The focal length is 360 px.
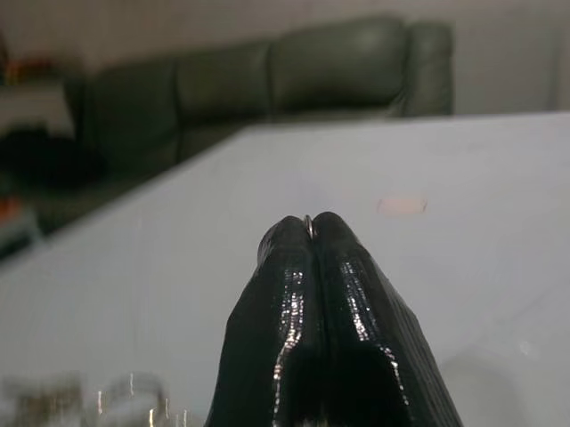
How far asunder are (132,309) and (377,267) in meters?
0.247

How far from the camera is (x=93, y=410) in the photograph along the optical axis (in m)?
0.191

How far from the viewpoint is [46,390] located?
0.209 m

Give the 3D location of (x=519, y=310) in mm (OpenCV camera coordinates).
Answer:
(139, 60, 214)

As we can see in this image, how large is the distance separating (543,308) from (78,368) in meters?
0.282

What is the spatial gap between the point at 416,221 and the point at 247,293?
28.9 cm

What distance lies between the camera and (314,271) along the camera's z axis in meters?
0.072

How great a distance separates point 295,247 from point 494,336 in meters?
0.179

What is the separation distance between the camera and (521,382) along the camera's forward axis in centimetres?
17.3

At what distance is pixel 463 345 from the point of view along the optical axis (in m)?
0.197

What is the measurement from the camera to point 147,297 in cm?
28.3

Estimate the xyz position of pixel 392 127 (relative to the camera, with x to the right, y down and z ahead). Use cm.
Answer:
(25.8, -19.8, 86.9)

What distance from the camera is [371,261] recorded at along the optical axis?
0.241 ft

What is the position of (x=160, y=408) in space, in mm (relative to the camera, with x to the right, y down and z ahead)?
(-64, 103, 186)

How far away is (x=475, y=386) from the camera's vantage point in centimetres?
17.4

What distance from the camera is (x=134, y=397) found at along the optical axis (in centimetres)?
19.5
